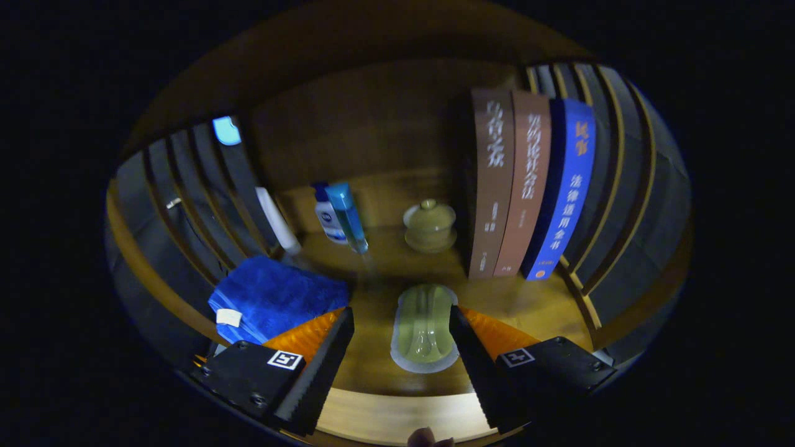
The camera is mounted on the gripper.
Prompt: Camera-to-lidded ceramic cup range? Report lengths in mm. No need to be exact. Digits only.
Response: 293

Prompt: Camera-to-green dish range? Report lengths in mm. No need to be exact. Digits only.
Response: 166

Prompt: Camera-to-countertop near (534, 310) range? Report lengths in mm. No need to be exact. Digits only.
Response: 203

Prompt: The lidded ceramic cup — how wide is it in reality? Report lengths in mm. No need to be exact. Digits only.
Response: 72

